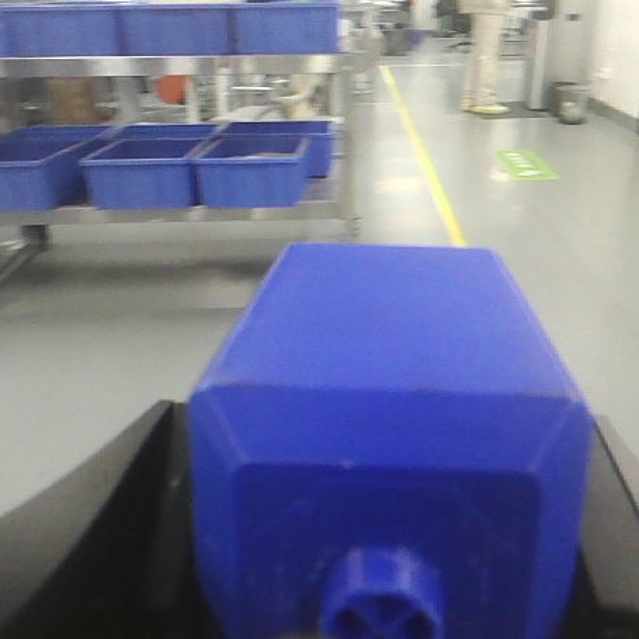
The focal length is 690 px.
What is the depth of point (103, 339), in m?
2.255
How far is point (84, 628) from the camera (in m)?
0.075
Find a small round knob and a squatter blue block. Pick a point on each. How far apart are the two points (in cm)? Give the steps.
Small round knob: at (384, 618), depth ≈ 7.3 cm
Squatter blue block: at (391, 339), depth ≈ 9.1 cm
Difference across the image ≈ 2.8 cm
Depth difference = 9.1 - 7.3 = 1.8 cm
Straight-line distance = √(difference across the image² + depth difference²) = √(2.8² + 1.8²) = 3.3 cm
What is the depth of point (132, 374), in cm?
204.0
